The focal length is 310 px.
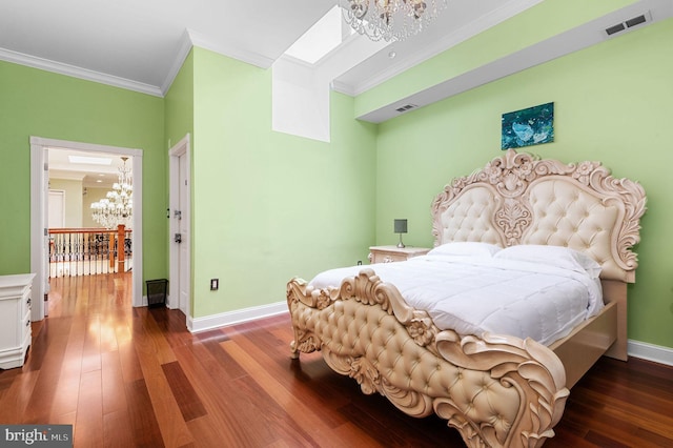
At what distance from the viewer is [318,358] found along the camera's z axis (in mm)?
2531

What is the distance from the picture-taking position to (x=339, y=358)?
2021 mm

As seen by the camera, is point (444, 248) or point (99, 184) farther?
point (99, 184)

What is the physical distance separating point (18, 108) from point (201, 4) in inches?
99.8

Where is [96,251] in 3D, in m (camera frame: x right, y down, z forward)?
(-5.64, 0.65, 7.25)

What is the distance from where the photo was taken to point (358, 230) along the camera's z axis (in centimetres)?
465

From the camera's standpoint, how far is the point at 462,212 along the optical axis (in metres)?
3.57

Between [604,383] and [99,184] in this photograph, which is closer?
[604,383]

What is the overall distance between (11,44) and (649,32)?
593 centimetres

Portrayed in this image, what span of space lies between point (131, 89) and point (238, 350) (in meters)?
3.68

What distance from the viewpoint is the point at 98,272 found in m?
6.64

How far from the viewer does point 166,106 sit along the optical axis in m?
4.25

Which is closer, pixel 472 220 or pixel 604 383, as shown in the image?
pixel 604 383

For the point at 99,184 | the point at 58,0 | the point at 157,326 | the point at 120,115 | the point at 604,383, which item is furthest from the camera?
the point at 99,184

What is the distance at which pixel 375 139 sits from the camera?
16.1ft

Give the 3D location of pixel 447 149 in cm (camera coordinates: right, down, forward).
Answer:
(140, -93, 388)

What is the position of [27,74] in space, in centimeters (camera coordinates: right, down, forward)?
(-346, -168, 346)

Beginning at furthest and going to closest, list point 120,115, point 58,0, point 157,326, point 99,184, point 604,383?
point 99,184
point 120,115
point 157,326
point 58,0
point 604,383

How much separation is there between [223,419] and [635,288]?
3265 millimetres

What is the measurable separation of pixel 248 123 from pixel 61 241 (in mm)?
8397

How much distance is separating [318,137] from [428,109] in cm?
151

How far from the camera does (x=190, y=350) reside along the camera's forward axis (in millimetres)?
2697

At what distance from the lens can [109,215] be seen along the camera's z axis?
25.8 ft
